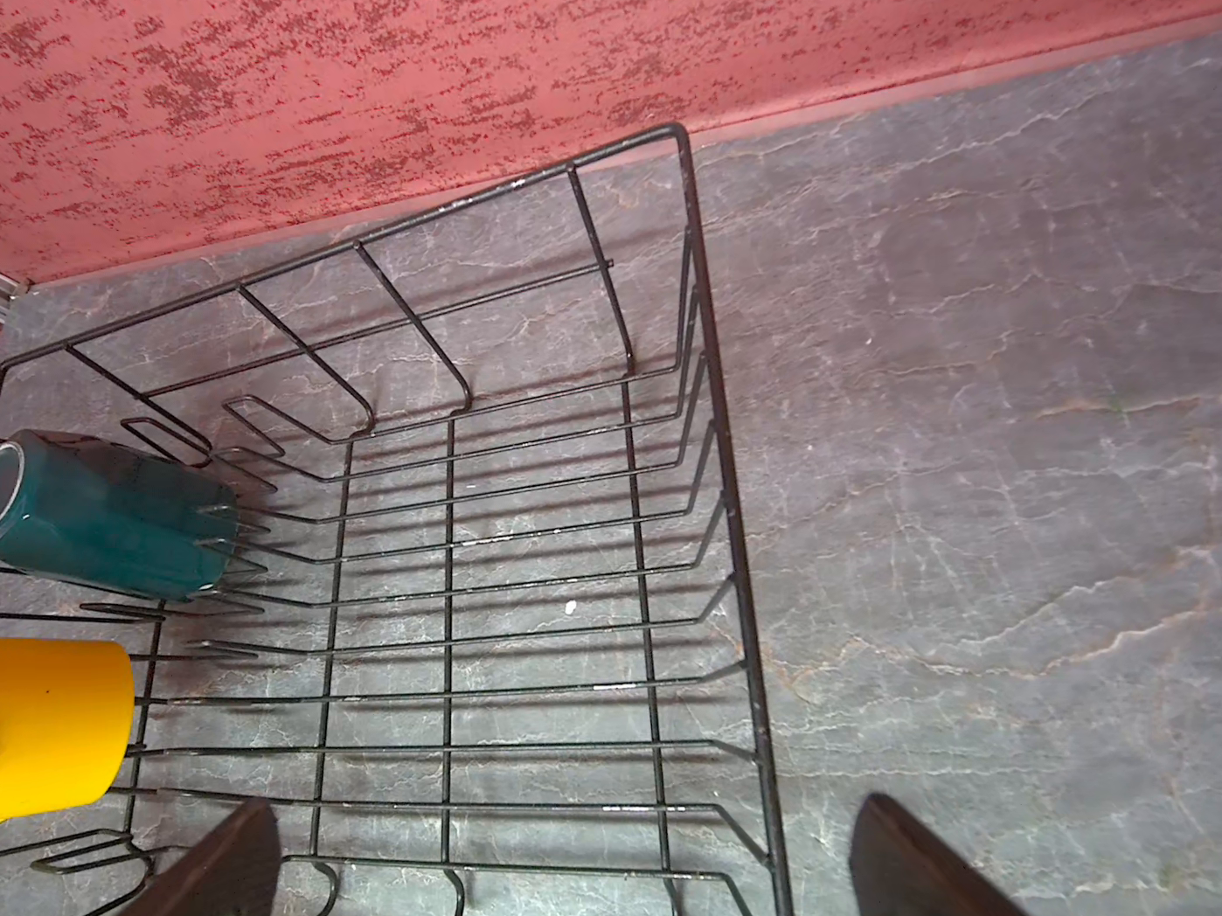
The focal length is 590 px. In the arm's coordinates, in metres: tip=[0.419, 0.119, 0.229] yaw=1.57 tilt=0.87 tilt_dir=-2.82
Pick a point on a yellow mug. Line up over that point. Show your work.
Yellow mug: at (45, 697)
Spot straight below the gripper: (717, 769)
Offset right in the picture ≈ -0.302 m
Offset up in the picture ≈ 0.028 m
Picture right, in the arm's axes = (cos(yaw), sin(yaw)) = (cos(1.57), sin(1.57)) = (0.001, 1.000)
Picture up, in the arm's axes = (-sin(yaw), cos(yaw)) = (-1.000, 0.001)
Move = offset right · picture right + offset up · picture up = -0.302 · (0.001, 1.000) + 0.028 · (-1.000, 0.001) = (-0.028, -0.302) m
Target = tip + move = (0.419, 0.119) + (-0.028, -0.302) = (0.391, -0.183) m
Distance to move = √((-0.028)² + (-0.302)²) = 0.303 m
Lined up before the move (within 0.02 m)? 0.303 ≥ 0.02, so no
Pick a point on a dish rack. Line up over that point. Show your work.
Dish rack: at (464, 660)
Spot straight below the gripper: (717, 769)
Offset right in the picture ≈ -0.138 m
Offset up in the picture ≈ 0.051 m
Picture right, in the arm's axes = (cos(yaw), sin(yaw)) = (cos(1.57), sin(1.57)) = (0.001, 1.000)
Picture up, in the arm's axes = (-sin(yaw), cos(yaw)) = (-1.000, 0.001)
Move = offset right · picture right + offset up · picture up = -0.138 · (0.001, 1.000) + 0.051 · (-1.000, 0.001) = (-0.051, -0.138) m
Target = tip + move = (0.419, 0.119) + (-0.051, -0.138) = (0.368, -0.019) m
Distance to move = √((-0.051)² + (-0.138)²) = 0.147 m
Lined up before the move (within 0.02 m)? 0.147 ≥ 0.02, so no
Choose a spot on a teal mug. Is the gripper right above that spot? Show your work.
Teal mug: at (86, 510)
Spot straight below the gripper: (717, 769)
Offset right in the picture ≈ -0.301 m
Offset up in the picture ≈ 0.116 m
Picture right, in the arm's axes = (cos(yaw), sin(yaw)) = (cos(1.57), sin(1.57)) = (0.001, 1.000)
Picture up, in the arm's axes = (-sin(yaw), cos(yaw)) = (-1.000, 0.001)
Move = offset right · picture right + offset up · picture up = -0.301 · (0.001, 1.000) + 0.116 · (-1.000, 0.001) = (-0.116, -0.301) m
Target = tip + move = (0.419, 0.119) + (-0.116, -0.301) = (0.303, -0.182) m
Distance to move = √((-0.116)² + (-0.301)²) = 0.323 m
Lined up (within 0.02 m)? 0.323 ≥ 0.02, so no
